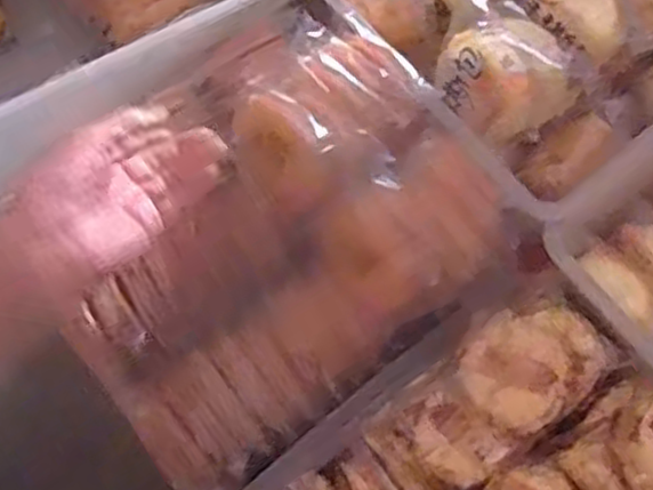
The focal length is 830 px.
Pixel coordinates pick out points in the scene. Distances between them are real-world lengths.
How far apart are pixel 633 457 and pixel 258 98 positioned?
348 millimetres

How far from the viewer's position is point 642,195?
635 mm

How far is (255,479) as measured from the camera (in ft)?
2.023

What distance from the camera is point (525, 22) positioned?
0.619 meters

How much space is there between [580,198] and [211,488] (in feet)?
1.062

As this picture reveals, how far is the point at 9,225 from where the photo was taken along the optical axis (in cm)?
44.6

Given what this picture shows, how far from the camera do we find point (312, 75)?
0.586m

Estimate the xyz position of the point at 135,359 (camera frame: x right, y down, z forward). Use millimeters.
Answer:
(-131, 79, 623)

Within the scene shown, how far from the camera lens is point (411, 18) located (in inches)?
23.95

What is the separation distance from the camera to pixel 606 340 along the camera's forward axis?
56.3 cm

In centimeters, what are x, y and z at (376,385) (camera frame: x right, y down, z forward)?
(3.9, 10.3, 62.2)

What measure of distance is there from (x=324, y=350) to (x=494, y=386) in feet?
0.419

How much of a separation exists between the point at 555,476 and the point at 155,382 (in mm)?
284

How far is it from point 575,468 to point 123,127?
13.70 inches

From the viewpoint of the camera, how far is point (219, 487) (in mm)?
599

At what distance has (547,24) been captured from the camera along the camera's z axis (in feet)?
1.999

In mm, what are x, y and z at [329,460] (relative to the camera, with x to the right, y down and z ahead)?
(5, 153, 607)
